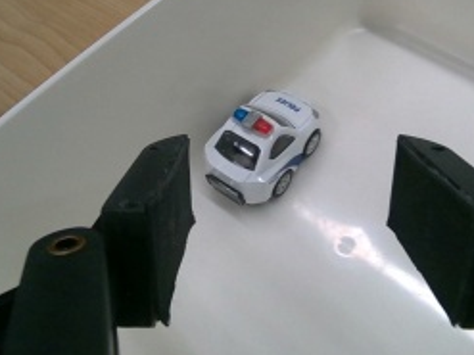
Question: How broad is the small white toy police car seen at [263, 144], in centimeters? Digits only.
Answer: 4.1

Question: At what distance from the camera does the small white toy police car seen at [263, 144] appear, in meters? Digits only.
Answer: 0.191

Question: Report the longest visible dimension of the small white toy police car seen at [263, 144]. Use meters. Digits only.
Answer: 0.063

